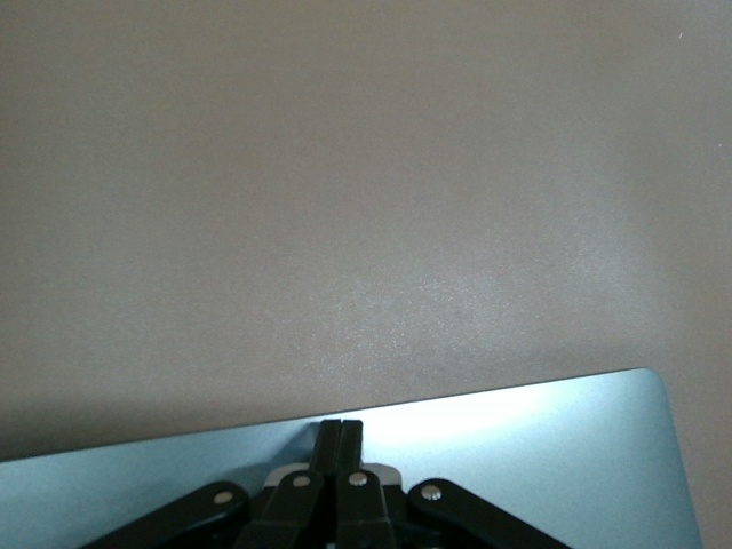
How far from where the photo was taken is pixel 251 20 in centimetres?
21.0

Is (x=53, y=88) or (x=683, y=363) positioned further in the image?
(x=683, y=363)

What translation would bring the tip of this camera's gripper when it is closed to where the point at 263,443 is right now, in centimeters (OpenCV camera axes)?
(-3.0, 0.0, 0.3)

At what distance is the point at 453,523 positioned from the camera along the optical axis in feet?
0.322

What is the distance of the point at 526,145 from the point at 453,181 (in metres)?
0.048

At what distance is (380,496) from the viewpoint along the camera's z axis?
11.0 cm

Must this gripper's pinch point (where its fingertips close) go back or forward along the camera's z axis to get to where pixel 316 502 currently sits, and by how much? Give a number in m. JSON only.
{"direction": "back", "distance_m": 0.054}

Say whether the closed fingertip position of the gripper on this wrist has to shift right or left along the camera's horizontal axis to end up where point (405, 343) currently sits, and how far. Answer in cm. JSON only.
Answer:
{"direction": "right", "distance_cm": 2.6}

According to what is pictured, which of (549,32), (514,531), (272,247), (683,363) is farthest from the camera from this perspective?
(549,32)

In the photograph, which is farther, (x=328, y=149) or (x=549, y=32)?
(x=549, y=32)

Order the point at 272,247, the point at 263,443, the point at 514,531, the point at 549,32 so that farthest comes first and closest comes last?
1. the point at 549,32
2. the point at 272,247
3. the point at 263,443
4. the point at 514,531

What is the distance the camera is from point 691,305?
0.226 m

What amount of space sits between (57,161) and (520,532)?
0.205m

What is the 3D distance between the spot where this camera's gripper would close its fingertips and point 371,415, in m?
0.019

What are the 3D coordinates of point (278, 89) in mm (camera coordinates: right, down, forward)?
(-42, -88, 205)

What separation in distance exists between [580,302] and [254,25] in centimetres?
20.5

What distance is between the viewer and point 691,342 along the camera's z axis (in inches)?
8.73

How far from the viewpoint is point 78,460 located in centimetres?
15.3

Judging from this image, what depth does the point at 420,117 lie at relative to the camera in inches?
8.55

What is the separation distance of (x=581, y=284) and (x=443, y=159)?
91mm

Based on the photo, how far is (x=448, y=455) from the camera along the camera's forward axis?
0.591 ft

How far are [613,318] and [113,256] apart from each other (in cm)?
22.6

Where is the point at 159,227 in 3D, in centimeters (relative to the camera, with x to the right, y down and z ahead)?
(-8.6, -2.1, 18.0)

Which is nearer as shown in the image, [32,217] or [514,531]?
[514,531]

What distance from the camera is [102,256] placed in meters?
0.173

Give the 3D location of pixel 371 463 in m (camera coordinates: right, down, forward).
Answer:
(0.001, 0.070, 0.169)

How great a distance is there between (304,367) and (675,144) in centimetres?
23.8
